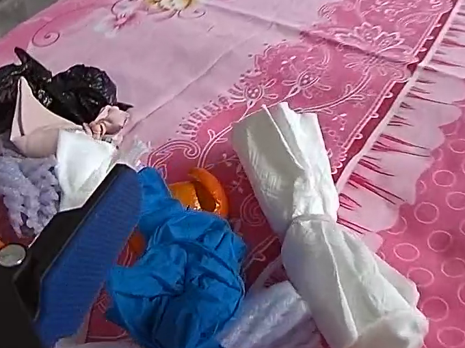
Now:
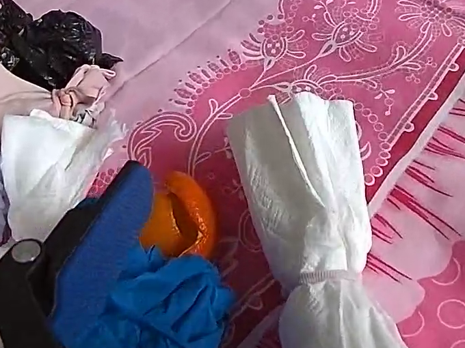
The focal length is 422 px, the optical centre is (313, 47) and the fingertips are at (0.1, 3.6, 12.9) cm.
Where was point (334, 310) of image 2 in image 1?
[319, 232]
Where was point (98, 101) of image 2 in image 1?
[119, 133]
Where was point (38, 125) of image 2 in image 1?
[84, 139]
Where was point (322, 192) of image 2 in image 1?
[303, 162]
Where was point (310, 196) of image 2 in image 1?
[294, 165]
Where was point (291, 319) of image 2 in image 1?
[289, 246]
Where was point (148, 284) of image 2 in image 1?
[190, 220]
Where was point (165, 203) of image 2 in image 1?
[187, 187]
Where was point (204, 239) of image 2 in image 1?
[221, 208]
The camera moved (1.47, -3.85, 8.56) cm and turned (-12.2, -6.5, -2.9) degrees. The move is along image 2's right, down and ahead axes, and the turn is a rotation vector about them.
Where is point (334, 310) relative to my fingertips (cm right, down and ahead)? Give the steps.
Same point in image 1: (319, 232)
Lens distortion: too large to triangulate
Estimated depth ≈ 12.0 cm
Right of the camera ≈ 0.7 cm
Down from the camera ≈ 8.8 cm
From the fingertips = (right, down, depth) - fingertips = (0.7, 8.8, 12.0) - (0.1, 3.6, 12.9) = (0.6, 5.2, -0.9) cm
Between the fingers? no
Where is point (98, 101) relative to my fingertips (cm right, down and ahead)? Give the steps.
Same point in image 1: (119, 133)
Lens distortion: large, but it has little effect on this depth
With the camera's turn undone = (119, 133) rotated by (12.2, 6.5, 2.9) degrees = (176, 32)
Shift in x = 176 - 98 = 78 px
Pixels from centre = 176 - 313 = -137 px
Depth = (focal length × move right - pixels from centre × move ahead) / shift = (422 × 1.47 - (-137) × 8.56) / 78 = (620.34 - (-1172.72)) / 78 = 1793.06 / 78 = 23.0 cm
Right of the camera ≈ -13.1 cm
Down from the camera ≈ 3.3 cm
From the fingertips = (right, down, depth) - fingertips = (-13.1, 3.3, 23.0) - (0.1, 3.6, 12.9) = (-13.2, -0.3, 10.1) cm
Between the fingers? no
